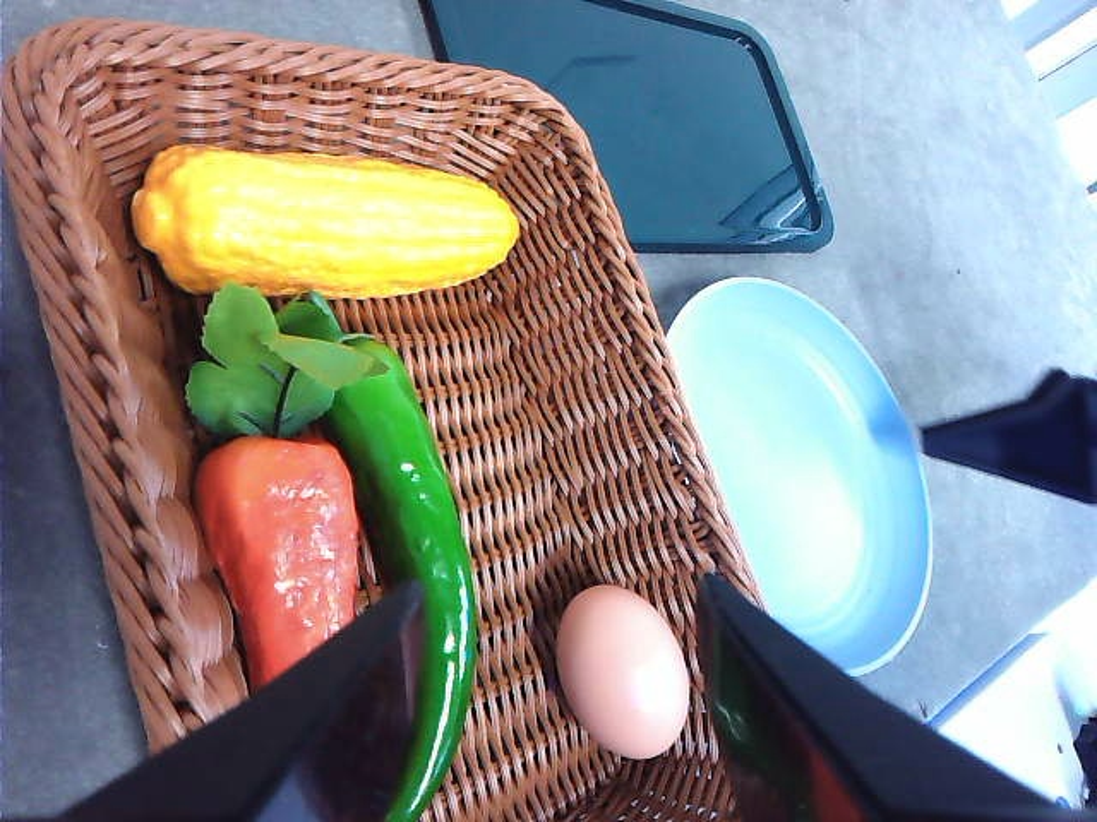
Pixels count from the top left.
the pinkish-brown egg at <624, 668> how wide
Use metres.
0.044 metres
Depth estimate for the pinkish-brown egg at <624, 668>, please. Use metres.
0.262 metres
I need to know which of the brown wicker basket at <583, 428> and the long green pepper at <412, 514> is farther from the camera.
The brown wicker basket
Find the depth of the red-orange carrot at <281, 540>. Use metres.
0.211 metres
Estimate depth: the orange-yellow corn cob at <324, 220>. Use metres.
0.239 metres
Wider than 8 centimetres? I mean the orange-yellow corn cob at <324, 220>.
No
